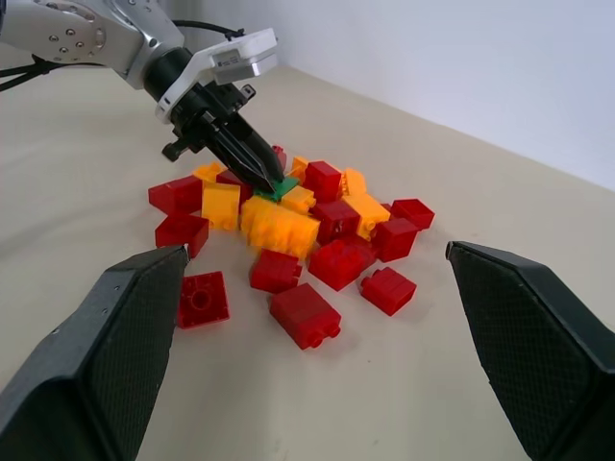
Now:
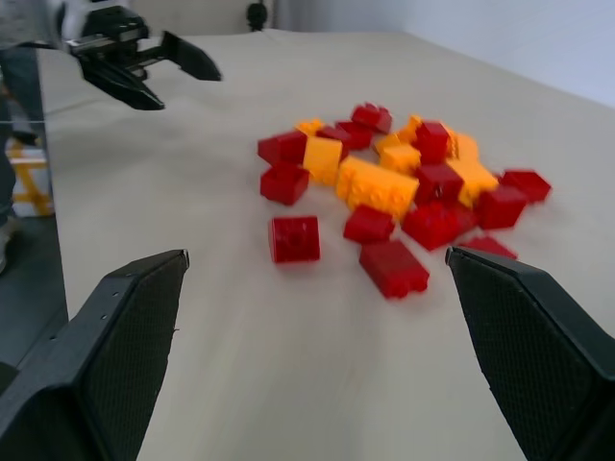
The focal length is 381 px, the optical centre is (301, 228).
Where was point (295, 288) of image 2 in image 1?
[205, 353]
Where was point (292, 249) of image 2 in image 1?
[198, 309]
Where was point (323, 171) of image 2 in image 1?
[223, 218]
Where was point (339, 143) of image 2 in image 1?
[238, 187]
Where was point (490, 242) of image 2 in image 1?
[391, 272]
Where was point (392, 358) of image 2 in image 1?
[316, 414]
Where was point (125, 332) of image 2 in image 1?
on the gripper
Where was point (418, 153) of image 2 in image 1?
[311, 192]
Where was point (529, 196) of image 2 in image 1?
[418, 224]
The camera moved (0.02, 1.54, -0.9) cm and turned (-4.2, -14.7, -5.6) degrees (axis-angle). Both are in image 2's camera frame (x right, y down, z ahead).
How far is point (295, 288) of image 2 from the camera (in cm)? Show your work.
In image 1: (205, 353)
Lens distortion: small
Without the rotation = (205, 353) rotated by (4.2, 14.7, 5.6) degrees = (296, 314)
Shift in y = 314 - 288 = 26 px
Pixels from centre = 314 - 228 = 86 px
Depth = (focal length * move down - pixels from centre * move ahead) / shift = (381 * 1.54 - 86 * (-0.9)) / 26 = (586.74 - (-77.4)) / 26 = 664.14 / 26 = 25.5 cm
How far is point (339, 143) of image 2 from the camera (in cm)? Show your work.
In image 1: (238, 187)
Lens distortion: small
Without the rotation = (238, 187) rotated by (4.2, 14.7, 5.6) degrees = (342, 158)
Shift in y = 158 - 143 = 15 px
Pixels from centre = 158 - 228 = -70 px
Depth = (focal length * move down - pixels from centre * move ahead) / shift = (381 * 1.54 - (-70) * (-0.9)) / 15 = (586.74 - 63) / 15 = 523.74 / 15 = 34.9 cm
